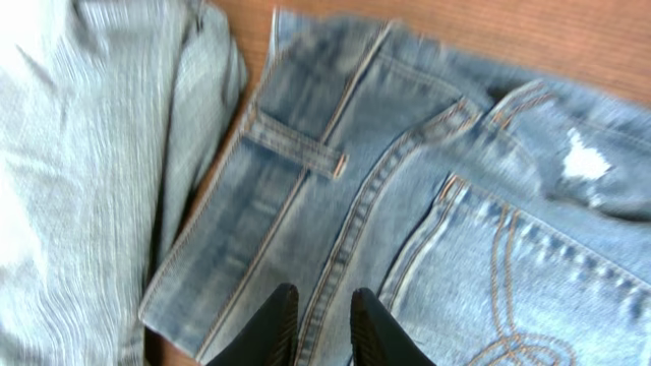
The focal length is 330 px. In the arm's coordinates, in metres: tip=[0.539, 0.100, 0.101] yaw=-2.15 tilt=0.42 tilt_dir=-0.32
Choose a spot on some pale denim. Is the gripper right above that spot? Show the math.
Pale denim: pixel (123, 75)
Going straight down, the gripper lands at: (341, 241)
Error right in the image ≈ -0.104 m
Error up in the image ≈ 0.081 m
Image right, in the arm's axes = (cos(yaw), sin(yaw)) = (cos(-2.15), sin(-2.15)) = (-0.547, -0.837)
Image up, in the arm's axes = (-sin(yaw), cos(yaw)) = (0.837, -0.547)
Move = error right · image right + error up · image up = -0.104 · (-0.547, -0.837) + 0.081 · (0.837, -0.547) = (0.125, 0.043) m
New position = tip + move = (0.539, 0.100) + (0.125, 0.043) = (0.664, 0.143) m
Length of the move = √(0.125² + 0.043²) = 0.132 m
Lined up (within 0.02 m)? 0.132 ≥ 0.02, so no
